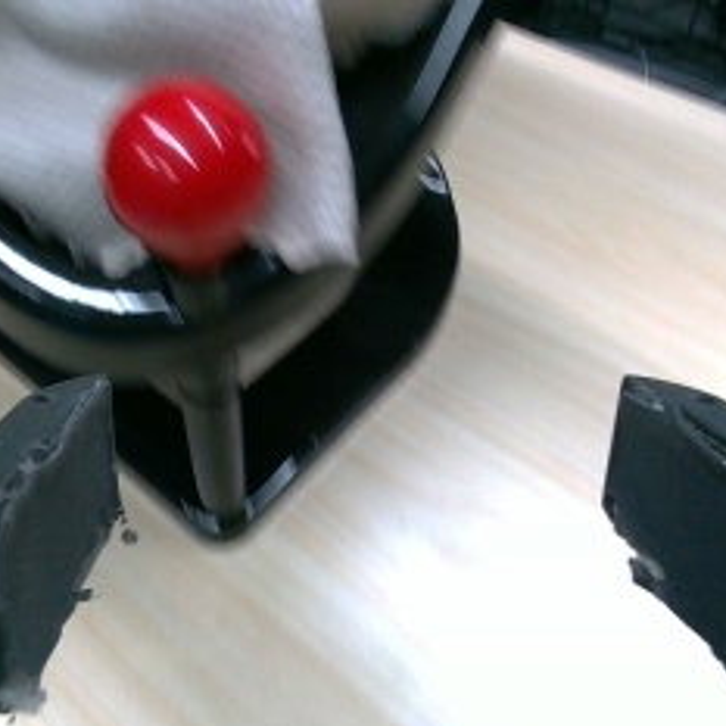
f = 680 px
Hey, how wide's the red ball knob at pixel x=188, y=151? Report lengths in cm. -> 2.8
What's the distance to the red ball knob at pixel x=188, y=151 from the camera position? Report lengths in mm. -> 110
